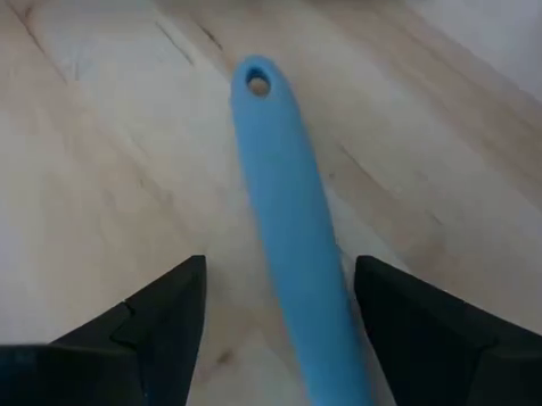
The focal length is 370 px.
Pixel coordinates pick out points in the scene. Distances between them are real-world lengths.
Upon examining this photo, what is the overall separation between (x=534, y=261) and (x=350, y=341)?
5.9 cm

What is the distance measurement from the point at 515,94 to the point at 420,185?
4.6 centimetres

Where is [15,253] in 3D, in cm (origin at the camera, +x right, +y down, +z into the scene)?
(-7.8, 1.5, 10.7)

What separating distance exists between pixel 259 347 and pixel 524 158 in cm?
9.8

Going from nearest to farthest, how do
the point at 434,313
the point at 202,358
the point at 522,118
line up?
the point at 434,313 → the point at 202,358 → the point at 522,118

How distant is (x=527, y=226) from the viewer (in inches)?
4.36

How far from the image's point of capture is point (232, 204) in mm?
112

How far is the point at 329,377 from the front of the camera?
92mm

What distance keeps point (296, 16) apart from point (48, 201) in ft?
0.346

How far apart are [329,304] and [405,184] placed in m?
0.045

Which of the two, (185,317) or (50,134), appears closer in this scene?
(185,317)

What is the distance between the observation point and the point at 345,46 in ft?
0.423

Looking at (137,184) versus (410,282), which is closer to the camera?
(410,282)

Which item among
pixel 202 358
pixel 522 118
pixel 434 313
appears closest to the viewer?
pixel 434 313

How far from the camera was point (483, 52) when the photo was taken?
0.128 m

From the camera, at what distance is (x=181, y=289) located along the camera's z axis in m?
0.080

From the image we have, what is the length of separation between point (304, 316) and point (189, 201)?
0.158 ft

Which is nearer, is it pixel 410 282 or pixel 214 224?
pixel 410 282

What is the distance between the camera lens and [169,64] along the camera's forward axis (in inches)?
5.00

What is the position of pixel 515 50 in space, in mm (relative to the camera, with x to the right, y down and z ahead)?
(82, -51, 128)

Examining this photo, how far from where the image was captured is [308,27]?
0.430 ft

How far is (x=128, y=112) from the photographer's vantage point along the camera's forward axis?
0.398 feet

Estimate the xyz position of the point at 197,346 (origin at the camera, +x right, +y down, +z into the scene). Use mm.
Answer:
(-19, 37, 92)
